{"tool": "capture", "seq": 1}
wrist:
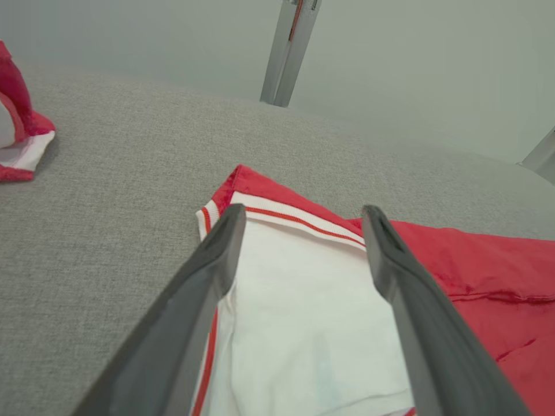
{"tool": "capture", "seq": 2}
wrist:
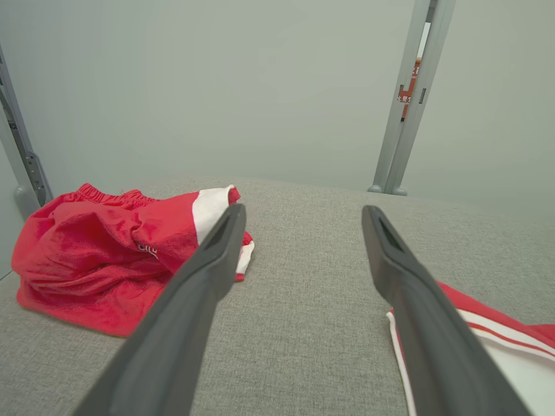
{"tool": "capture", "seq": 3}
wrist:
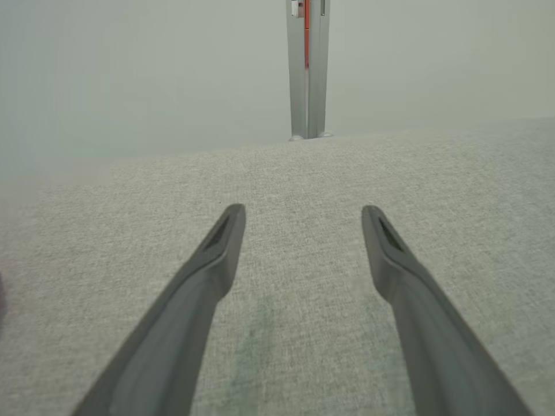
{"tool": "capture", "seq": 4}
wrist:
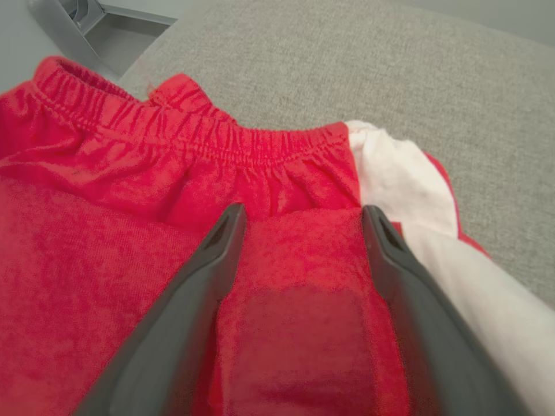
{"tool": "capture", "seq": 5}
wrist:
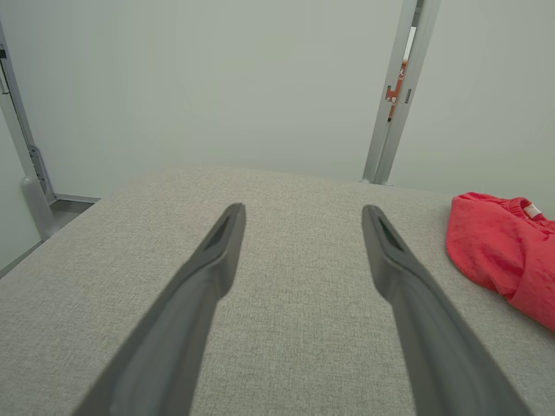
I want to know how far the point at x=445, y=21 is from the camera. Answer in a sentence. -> That's 23.2 inches.
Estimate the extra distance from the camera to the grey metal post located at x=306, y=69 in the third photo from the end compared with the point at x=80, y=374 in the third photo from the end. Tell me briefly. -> By about 16.8 inches.
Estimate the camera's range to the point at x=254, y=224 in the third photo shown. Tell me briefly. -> About 6.9 inches.
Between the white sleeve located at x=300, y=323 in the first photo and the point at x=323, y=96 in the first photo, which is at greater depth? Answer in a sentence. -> The point at x=323, y=96 in the first photo is more distant.
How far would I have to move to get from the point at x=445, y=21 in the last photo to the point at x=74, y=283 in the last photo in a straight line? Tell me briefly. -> Close to 32.1 inches.
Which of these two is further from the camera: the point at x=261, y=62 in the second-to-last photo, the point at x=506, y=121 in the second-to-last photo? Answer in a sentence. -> The farther one is the point at x=261, y=62 in the second-to-last photo.
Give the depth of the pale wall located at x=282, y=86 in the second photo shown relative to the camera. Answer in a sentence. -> I'd estimate 25.7 inches.
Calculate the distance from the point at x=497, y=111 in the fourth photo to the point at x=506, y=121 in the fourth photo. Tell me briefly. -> About 0.3 inches apart.
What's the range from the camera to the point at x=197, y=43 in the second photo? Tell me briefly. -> 24.8 inches or so.
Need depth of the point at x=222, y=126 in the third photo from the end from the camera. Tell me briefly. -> Approximately 22.7 inches.
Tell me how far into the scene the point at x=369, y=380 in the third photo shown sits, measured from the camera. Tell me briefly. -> Close to 4.0 inches.
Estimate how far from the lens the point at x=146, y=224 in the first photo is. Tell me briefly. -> 7.5 inches, roughly.
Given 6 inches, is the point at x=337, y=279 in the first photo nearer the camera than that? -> Nope.
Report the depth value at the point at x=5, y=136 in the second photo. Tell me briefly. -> Somewhere near 22.9 inches.
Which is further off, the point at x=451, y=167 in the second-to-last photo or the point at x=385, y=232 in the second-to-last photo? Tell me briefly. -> Probably the point at x=451, y=167 in the second-to-last photo.
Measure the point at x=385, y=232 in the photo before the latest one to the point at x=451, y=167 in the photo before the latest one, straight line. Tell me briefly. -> Approximately 2.2 inches.
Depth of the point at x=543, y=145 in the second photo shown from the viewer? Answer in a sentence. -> Its depth is about 25.0 inches.
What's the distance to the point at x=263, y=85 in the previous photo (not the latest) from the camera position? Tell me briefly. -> Around 5.8 inches.
